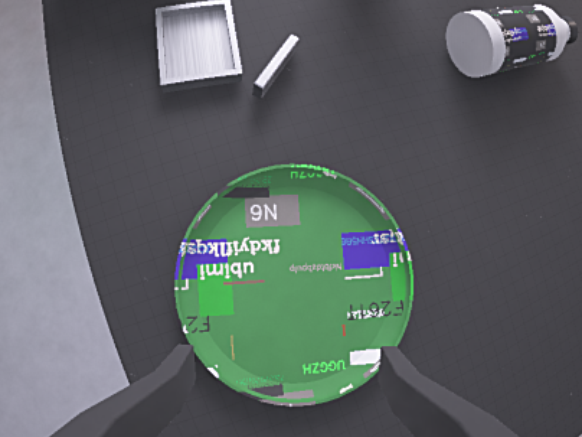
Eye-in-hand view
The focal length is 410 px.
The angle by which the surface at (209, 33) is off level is 0 degrees.
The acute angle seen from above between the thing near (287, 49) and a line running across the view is 60 degrees.
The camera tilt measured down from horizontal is 76 degrees.
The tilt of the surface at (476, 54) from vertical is 0 degrees.
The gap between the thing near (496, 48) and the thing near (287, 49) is 13.3 cm.
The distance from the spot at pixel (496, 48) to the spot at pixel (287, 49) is 16.1 cm.
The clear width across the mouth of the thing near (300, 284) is 15.2 cm.
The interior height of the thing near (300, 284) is 1.0 cm.
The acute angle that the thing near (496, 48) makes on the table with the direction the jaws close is 24 degrees.
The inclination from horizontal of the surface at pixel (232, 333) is 0 degrees.
